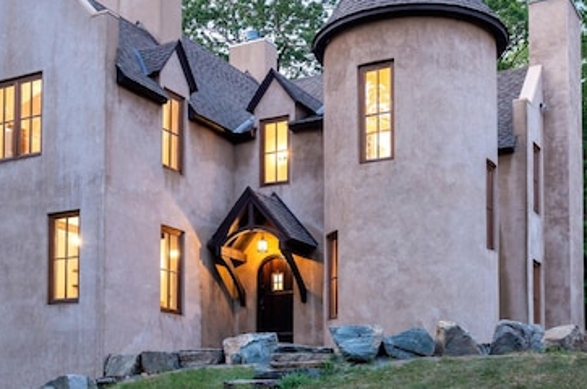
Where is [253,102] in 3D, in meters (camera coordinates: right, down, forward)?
(-0.90, -2.08, 25.43)

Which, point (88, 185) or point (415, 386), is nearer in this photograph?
point (415, 386)

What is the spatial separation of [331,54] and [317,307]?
538 cm

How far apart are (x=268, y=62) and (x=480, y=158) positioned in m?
11.6

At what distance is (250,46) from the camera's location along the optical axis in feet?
106

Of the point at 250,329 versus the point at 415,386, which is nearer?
the point at 415,386

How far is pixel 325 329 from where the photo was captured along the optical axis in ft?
76.1

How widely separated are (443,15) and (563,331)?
22.4 ft

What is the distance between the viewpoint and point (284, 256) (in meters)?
23.7

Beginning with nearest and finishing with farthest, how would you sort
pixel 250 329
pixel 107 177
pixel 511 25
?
1. pixel 107 177
2. pixel 250 329
3. pixel 511 25

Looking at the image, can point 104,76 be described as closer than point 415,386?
No

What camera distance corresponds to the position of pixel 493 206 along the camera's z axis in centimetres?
2284

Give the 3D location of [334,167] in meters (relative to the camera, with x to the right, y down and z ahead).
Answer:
(0.82, -0.53, 22.40)

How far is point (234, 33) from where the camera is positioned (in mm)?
46901

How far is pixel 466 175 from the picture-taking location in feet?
70.8

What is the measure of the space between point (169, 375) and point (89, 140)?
17.0ft

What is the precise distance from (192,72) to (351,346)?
31.0 feet

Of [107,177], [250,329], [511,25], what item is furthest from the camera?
[511,25]

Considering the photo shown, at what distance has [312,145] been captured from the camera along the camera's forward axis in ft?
81.1

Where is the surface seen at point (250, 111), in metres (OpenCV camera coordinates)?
(-0.99, -1.92, 25.73)

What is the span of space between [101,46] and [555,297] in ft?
39.4

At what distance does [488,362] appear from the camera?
52.2 feet

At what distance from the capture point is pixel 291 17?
4685 centimetres
